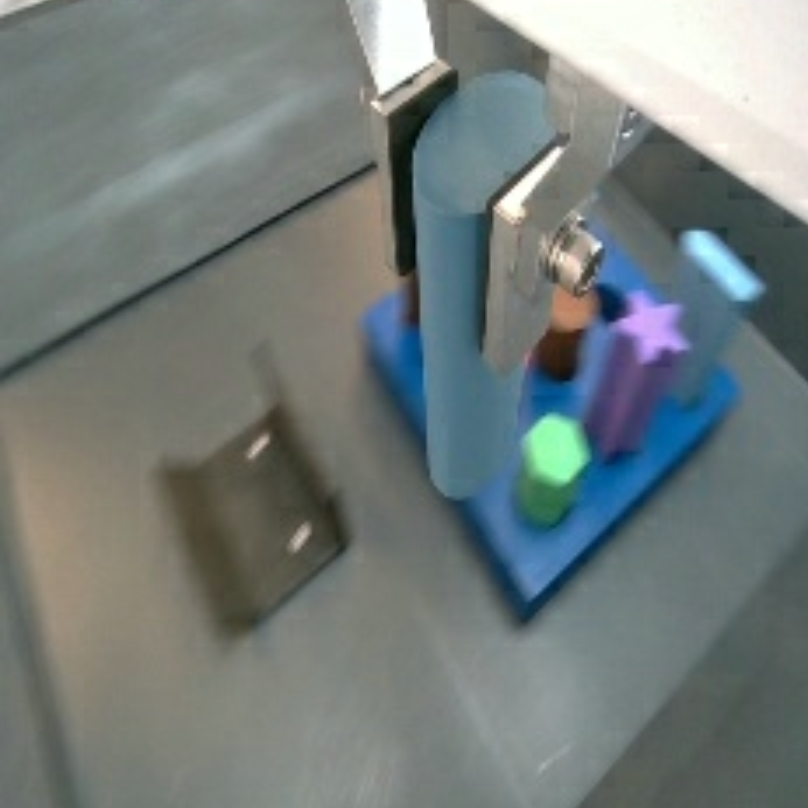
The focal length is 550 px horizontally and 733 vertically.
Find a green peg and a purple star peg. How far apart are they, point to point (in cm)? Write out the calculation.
Green peg: at (554, 470), depth ≈ 35.5 cm
Purple star peg: at (641, 344), depth ≈ 33.7 cm
Difference in the image plane ≈ 7.9 cm
Depth difference = 35.5 − 33.7 = 1.8 cm
Total distance = √(difference in the image plane² + depth difference²) = √(7.9² + 1.8²) = 8.1 cm
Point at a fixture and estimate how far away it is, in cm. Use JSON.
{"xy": [257, 508], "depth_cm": 44.3}
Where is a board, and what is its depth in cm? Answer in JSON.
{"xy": [561, 536], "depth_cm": 39.2}
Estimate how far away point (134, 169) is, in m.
0.53
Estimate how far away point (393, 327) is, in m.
0.47
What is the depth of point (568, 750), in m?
0.38
